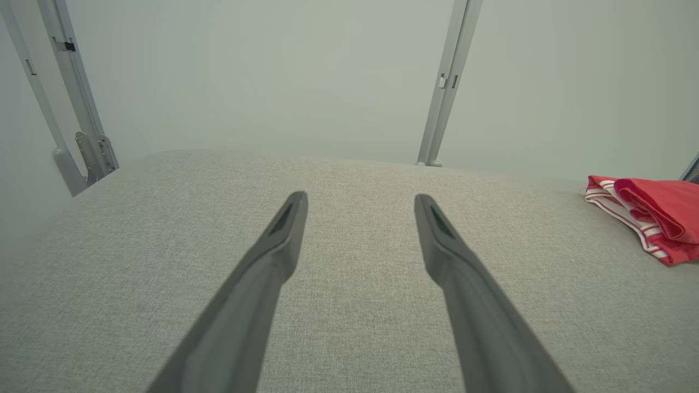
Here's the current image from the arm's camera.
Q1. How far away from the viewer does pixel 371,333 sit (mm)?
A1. 212 millimetres

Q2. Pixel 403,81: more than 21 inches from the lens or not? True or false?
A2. True

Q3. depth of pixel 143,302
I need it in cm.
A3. 21.3 centimetres

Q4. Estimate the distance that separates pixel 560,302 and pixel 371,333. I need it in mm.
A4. 190 millimetres

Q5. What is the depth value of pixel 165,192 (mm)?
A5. 342 millimetres

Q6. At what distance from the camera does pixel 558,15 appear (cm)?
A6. 63.8 centimetres

